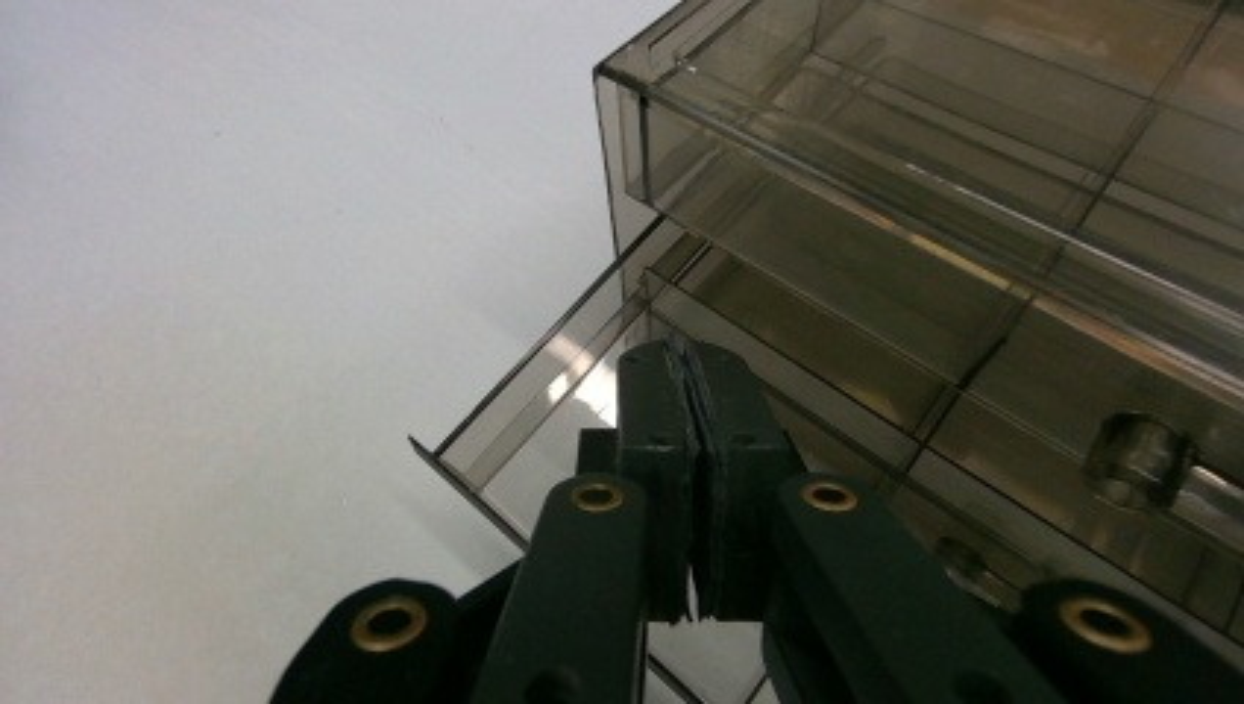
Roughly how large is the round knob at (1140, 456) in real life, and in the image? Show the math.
True size ≈ 1.3 cm
Endpoints: (1117, 503), (1158, 422)
Size in pixels = sqrt((1158 - 1117)^2 + (503 - 422)^2) = 91 px
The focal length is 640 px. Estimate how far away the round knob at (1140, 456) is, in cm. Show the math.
Distance = focal length * true size / size in pixels = 640 * 1.3 / 91 = 9.1 cm
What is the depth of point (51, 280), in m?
0.240
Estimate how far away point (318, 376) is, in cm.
21.0
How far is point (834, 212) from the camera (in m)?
0.103
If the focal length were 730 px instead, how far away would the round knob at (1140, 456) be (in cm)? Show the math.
Distance = focal length * true size / size in pixels = 730 * 1.3 / 91 = 10.4 cm
